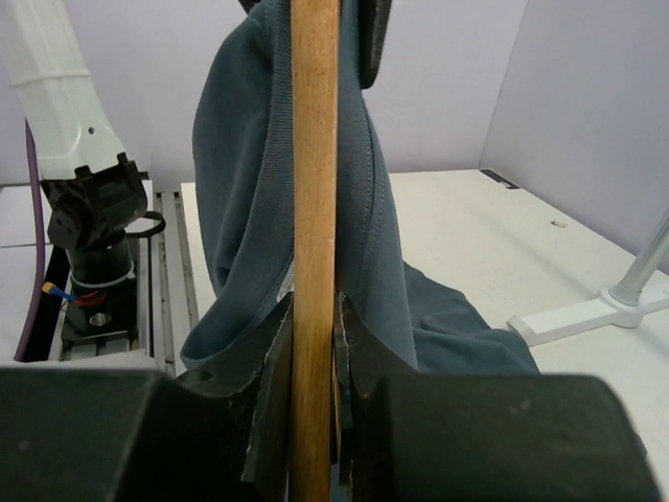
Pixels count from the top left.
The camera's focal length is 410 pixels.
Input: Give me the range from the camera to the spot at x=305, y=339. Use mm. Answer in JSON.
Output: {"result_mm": 108}
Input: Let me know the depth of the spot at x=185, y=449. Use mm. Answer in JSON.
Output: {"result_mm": 45}
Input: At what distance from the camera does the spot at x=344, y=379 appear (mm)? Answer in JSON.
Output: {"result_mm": 77}
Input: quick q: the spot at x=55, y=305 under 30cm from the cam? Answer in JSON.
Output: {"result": false}
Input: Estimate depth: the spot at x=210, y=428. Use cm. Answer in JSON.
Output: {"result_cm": 4.9}
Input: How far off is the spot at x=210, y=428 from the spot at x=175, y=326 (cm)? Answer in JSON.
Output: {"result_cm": 43.4}
